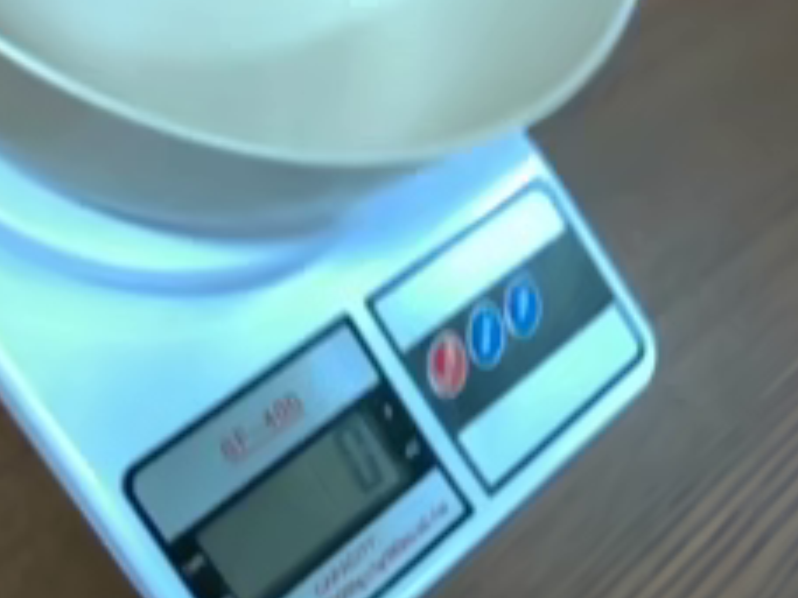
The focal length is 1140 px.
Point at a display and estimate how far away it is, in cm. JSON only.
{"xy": [341, 477], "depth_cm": 25.4}
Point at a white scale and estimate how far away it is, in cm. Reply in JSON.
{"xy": [299, 403], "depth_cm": 25.3}
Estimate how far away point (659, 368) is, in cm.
32.6
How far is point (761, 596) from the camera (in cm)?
31.5
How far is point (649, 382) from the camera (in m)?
0.32
